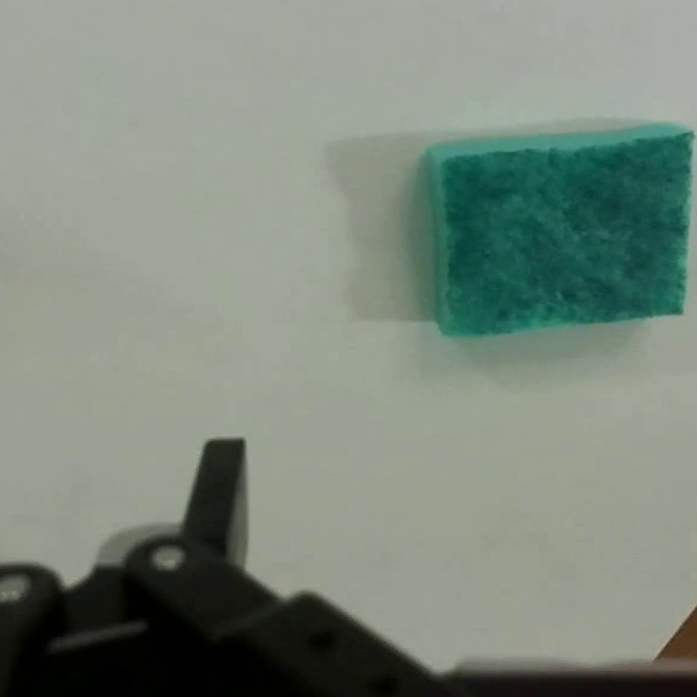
Input: Could you tell me the width of the sponge? A rough figure will do.
Output: around 8 cm
Input: How far is the sponge from me, looking through this camera? A rough figure will do.
Output: around 28 cm
